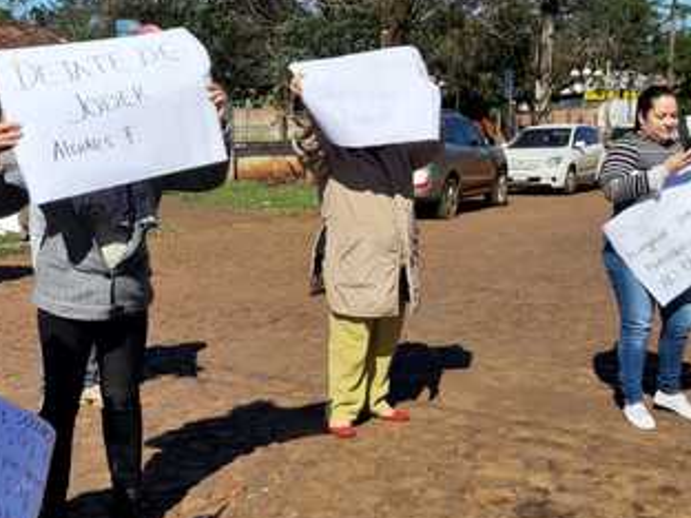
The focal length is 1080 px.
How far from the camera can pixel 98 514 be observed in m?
4.39

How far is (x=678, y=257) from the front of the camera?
530cm

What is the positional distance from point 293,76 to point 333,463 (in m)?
1.79

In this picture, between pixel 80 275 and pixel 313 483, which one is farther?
pixel 313 483

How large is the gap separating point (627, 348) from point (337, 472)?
1657 mm

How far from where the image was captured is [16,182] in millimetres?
3595

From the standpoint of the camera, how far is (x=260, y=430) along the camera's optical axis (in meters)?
5.55

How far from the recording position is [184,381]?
6.55m

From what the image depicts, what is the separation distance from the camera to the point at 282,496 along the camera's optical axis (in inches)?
182

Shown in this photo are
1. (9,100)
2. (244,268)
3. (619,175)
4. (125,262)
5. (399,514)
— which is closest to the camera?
(9,100)

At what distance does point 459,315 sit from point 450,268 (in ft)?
8.93

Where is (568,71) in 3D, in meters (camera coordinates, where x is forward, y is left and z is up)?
(33.84, -6.92, 5.83)

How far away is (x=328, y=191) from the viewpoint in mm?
5180

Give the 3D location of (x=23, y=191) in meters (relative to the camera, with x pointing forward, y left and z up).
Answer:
(3.61, 1.09, 0.23)

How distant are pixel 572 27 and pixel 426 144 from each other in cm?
2943

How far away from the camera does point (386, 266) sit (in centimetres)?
511

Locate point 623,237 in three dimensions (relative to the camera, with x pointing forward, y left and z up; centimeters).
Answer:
(530, -135, 10)

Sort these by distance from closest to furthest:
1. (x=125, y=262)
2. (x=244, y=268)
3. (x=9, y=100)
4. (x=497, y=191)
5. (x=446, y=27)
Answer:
(x=9, y=100) < (x=125, y=262) < (x=244, y=268) < (x=497, y=191) < (x=446, y=27)

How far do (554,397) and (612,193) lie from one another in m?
1.41

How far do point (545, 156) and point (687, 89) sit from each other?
41.8 m

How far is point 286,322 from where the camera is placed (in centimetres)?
845

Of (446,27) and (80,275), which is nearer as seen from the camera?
(80,275)

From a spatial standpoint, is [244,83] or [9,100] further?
[244,83]
